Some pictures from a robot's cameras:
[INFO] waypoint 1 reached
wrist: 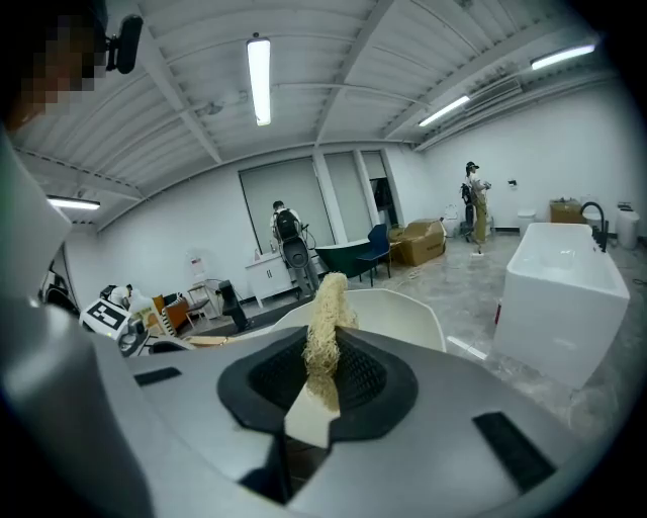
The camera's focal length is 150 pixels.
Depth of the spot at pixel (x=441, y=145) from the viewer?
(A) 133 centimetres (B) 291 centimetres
B

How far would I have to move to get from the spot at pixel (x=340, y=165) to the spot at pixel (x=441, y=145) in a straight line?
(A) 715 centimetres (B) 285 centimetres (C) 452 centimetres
B

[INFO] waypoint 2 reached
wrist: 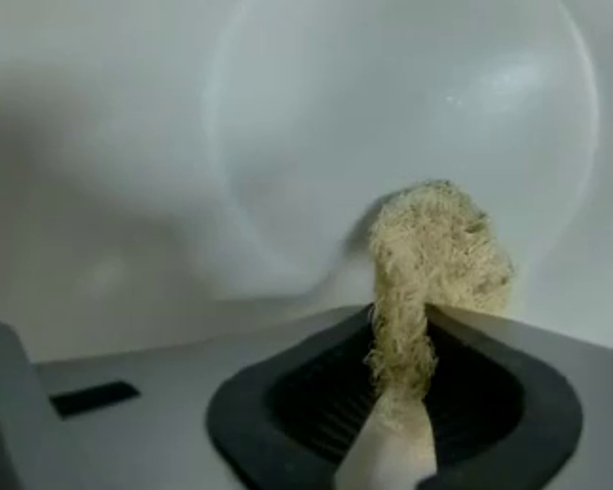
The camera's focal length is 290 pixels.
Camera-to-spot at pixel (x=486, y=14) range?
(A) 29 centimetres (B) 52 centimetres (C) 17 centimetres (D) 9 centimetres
D

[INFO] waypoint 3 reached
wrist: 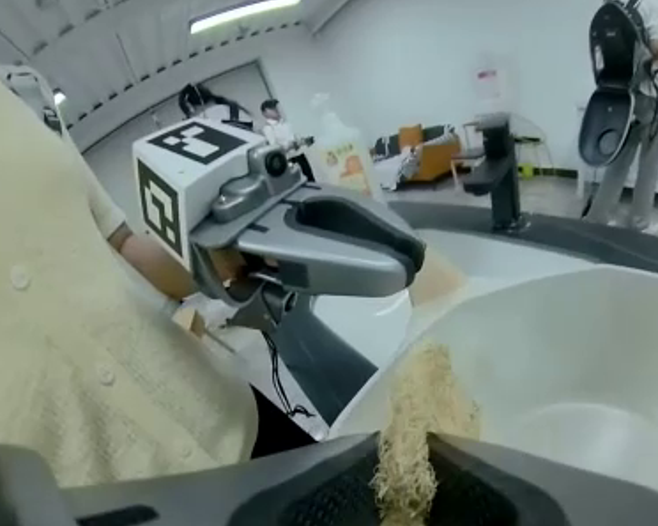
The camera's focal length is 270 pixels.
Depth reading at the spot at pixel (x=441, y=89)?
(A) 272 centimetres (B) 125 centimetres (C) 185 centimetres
A

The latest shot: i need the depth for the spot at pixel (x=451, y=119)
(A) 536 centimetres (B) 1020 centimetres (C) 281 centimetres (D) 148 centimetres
C

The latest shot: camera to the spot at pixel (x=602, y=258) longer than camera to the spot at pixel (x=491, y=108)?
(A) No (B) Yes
A

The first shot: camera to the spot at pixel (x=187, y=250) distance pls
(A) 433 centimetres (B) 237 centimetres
B

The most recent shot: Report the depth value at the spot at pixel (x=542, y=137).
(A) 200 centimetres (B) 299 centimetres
A

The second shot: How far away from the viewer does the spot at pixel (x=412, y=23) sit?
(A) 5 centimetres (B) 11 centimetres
B

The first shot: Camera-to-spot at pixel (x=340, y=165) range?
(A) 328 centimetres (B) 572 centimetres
A

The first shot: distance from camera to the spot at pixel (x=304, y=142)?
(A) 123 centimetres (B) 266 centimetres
B

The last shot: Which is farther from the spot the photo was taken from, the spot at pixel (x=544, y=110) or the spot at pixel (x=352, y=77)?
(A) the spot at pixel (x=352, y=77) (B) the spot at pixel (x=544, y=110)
A

